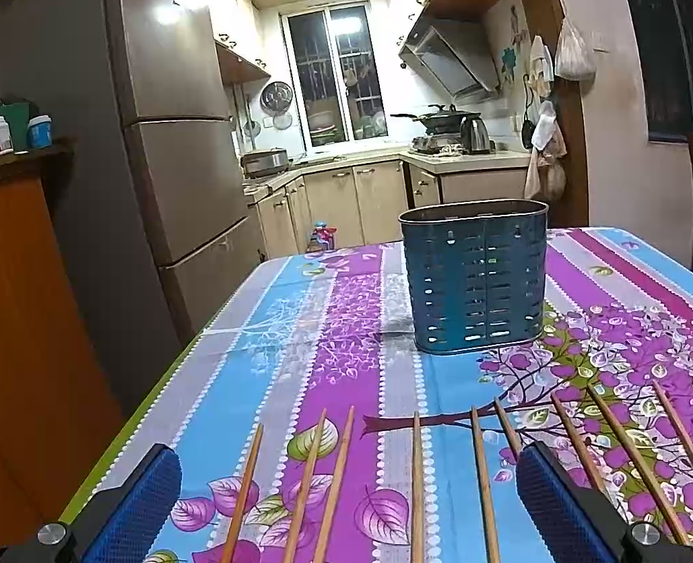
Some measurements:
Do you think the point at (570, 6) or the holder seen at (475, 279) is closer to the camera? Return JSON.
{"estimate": "holder seen at (475, 279)"}

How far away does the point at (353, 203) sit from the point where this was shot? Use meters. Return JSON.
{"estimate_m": 3.236}

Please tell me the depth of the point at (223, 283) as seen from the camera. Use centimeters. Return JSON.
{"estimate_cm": 114.7}

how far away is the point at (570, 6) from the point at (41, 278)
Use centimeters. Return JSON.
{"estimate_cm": 195.5}

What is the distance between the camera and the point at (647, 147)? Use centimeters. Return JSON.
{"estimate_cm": 138.0}

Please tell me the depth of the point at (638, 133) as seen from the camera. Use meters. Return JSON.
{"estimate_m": 1.364}

